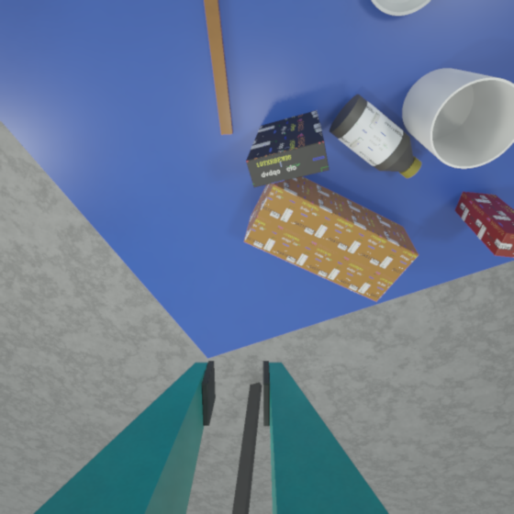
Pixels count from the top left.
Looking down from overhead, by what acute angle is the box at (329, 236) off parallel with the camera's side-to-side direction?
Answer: about 25 degrees
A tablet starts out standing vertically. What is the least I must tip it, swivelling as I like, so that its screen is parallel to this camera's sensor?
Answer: about 57 degrees
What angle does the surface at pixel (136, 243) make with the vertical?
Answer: about 90 degrees
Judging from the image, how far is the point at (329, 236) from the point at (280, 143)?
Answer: about 6.8 in
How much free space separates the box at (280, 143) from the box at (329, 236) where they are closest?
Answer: about 1.3 in
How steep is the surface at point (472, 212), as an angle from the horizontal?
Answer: about 90 degrees
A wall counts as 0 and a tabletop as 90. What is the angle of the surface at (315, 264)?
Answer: about 90 degrees
